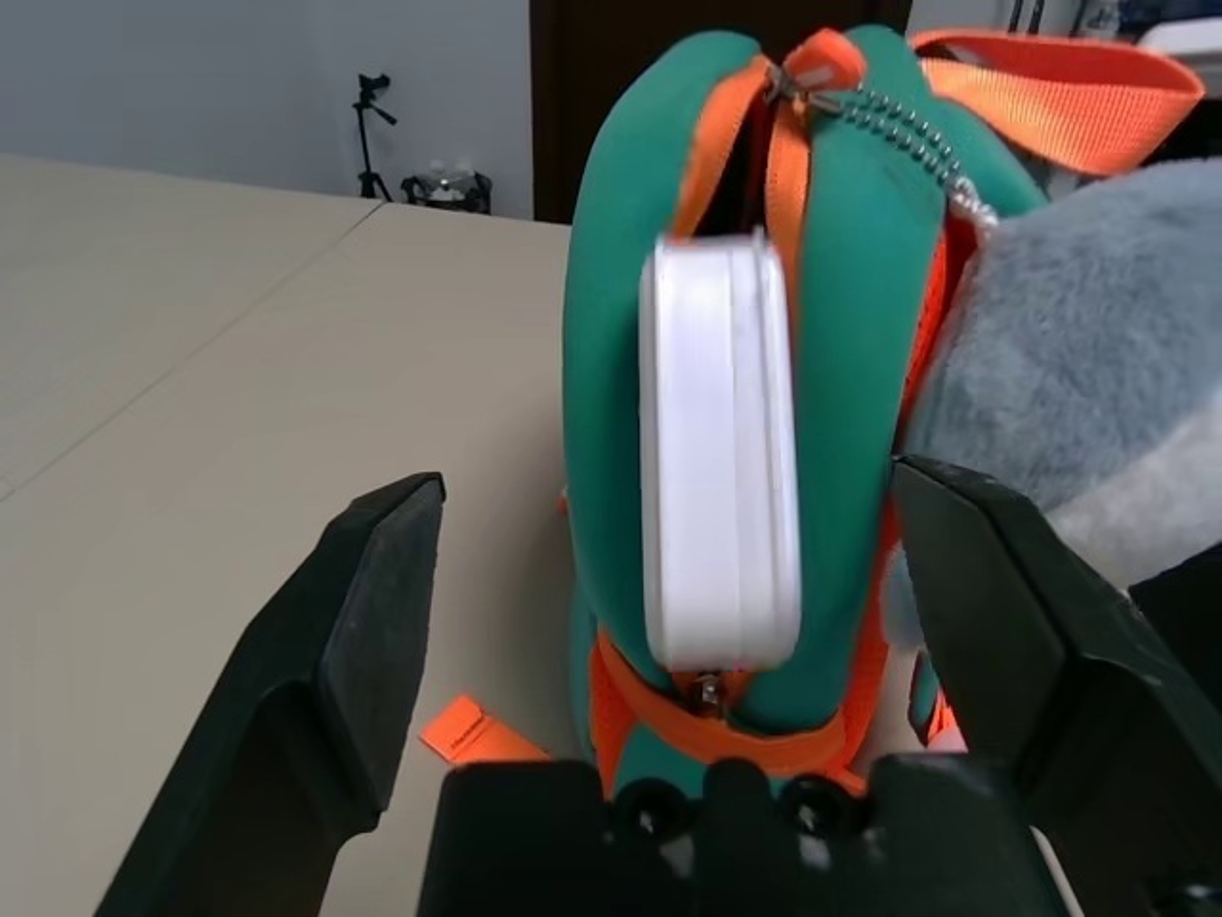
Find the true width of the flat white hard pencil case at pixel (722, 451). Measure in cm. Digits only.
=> 3.0
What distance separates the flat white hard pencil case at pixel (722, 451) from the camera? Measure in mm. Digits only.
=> 147
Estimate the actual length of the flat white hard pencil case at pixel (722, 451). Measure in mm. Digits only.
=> 89
